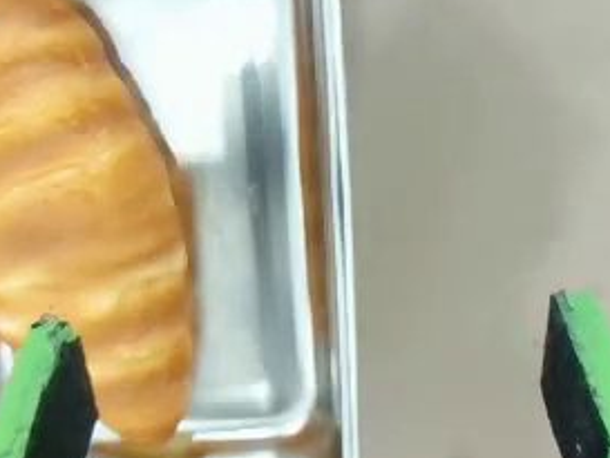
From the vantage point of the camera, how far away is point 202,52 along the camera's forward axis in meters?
0.24

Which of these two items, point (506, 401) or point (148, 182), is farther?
point (506, 401)

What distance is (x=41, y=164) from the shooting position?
0.693 feet

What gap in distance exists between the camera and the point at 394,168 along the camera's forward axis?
0.25 meters

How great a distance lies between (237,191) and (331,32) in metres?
0.06

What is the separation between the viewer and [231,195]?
0.817ft

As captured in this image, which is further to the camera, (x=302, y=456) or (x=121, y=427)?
(x=302, y=456)

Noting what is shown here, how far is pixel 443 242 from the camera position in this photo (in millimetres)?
253

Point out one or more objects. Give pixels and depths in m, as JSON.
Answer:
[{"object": "croissant", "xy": [70, 204], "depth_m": 0.212}, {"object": "filled tin", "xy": [325, 159], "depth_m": 0.246}]

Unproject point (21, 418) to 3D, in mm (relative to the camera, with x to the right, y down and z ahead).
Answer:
(-41, 28, 111)

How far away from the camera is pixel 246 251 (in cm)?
25.5

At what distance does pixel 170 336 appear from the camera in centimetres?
23.5

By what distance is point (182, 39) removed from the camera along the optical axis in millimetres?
236

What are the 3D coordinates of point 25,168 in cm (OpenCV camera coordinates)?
(-7.6, -1.5, 21.1)

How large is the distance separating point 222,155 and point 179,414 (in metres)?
0.08

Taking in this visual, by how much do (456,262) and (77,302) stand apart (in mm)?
117

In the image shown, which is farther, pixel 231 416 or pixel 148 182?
pixel 231 416

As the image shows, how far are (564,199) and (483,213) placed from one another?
26 millimetres
